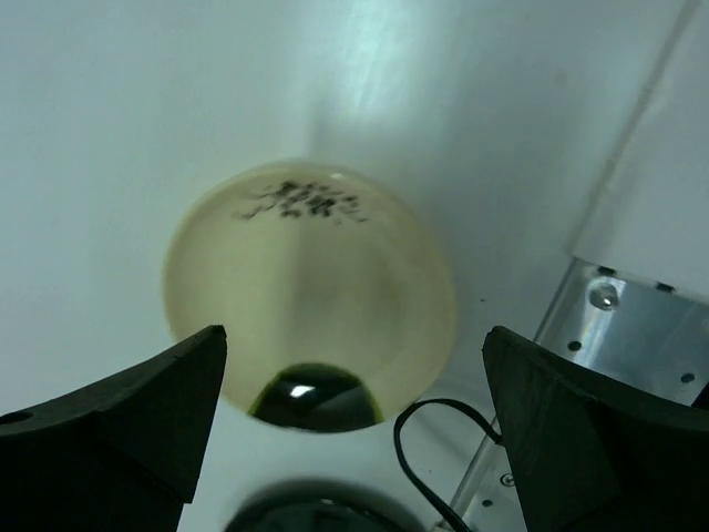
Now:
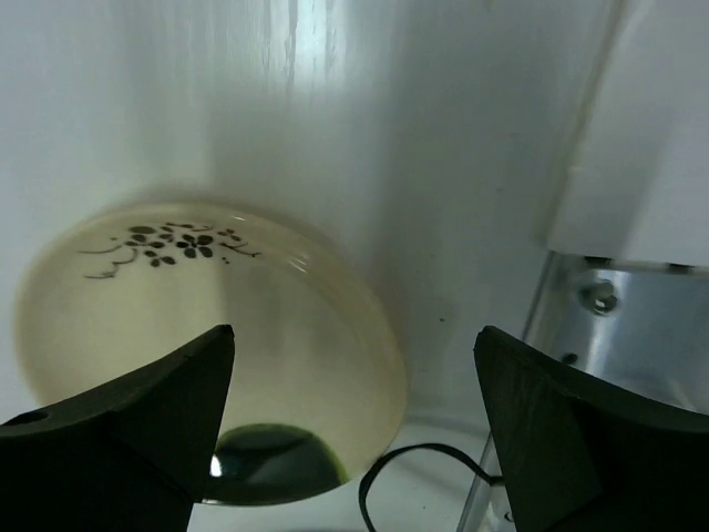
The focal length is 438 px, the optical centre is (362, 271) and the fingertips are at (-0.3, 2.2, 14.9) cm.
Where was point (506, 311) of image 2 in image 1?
[532, 301]
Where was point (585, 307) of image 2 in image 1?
[593, 303]
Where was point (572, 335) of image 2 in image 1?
[580, 325]
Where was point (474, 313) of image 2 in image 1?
[505, 300]
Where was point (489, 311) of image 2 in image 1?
[516, 301]
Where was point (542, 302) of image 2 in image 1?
[561, 296]
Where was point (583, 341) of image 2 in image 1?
[588, 332]
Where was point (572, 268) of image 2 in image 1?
[587, 274]
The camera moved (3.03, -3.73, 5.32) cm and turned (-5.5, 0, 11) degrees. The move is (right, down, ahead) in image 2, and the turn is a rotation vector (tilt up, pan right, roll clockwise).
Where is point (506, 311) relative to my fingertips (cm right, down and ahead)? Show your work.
Match in image 1: (532, 301)
Lens distortion: small
With the camera's turn undone = (532, 301) rotated by (5.5, 0, -11) degrees = (531, 226)
Shift in y = 226 - 311 = -85 px
Pixels from centre = 226 - 271 = -45 px
Depth = (focal length * move down - pixels from centre * move ahead) / shift = (438 * (-3.73) - (-45) * 5.32) / (-85) = (-1633.74 - (-239.4)) / (-85) = -1394.34 / (-85) = 16.4 cm
Right of the camera = (x - centre x) * depth / focal length = (506 - 362) * 16.4 / 438 = 5.4 cm
Down from the camera = (y - centre y) * depth / focal length = (311 - 271) * 16.4 / 438 = 1.5 cm
From the fingertips = (right, down, depth) - fingertips = (5.4, 1.5, 16.4) - (-0.3, 2.2, 14.9) = (5.7, -0.7, 1.5) cm
Between the fingers? no
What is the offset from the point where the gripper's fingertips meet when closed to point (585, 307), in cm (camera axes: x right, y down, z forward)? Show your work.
Match in image 1: (593, 303)
Lens distortion: small
With the camera's turn undone = (593, 303) rotated by (5.5, 0, -11) degrees = (591, 216)
Shift in y = 216 - 307 = -91 px
Pixels from centre = 216 - 271 = -55 px
Depth = (focal length * move down - pixels from centre * move ahead) / shift = (438 * (-3.73) - (-55) * 5.32) / (-91) = (-1633.74 - (-292.6)) / (-91) = -1341.14 / (-91) = 14.7 cm
Right of the camera = (x - centre x) * depth / focal length = (585 - 362) * 14.7 / 438 = 7.5 cm
Down from the camera = (y - centre y) * depth / focal length = (307 - 271) * 14.7 / 438 = 1.2 cm
From the fingertips = (right, down, depth) - fingertips = (7.5, 1.2, 14.7) - (-0.3, 2.2, 14.9) = (7.8, -1.0, -0.2) cm
Between the fingers? no
